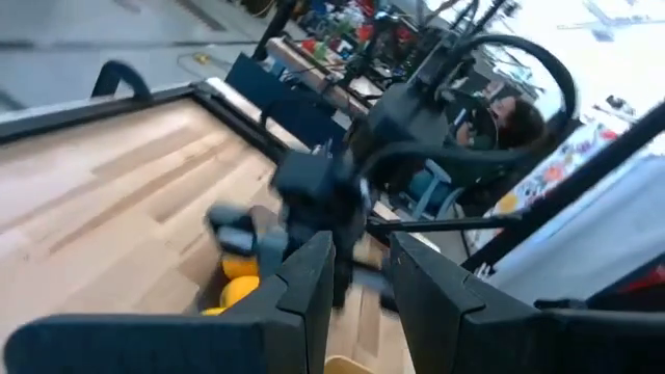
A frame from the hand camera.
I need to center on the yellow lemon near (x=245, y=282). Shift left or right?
For alignment with the yellow lemon near (x=245, y=282), the direction of travel is left.
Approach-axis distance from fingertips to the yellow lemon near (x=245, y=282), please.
Along the tool axis, the yellow lemon near (x=245, y=282) sits beyond the tool tip by 0.232 metres.
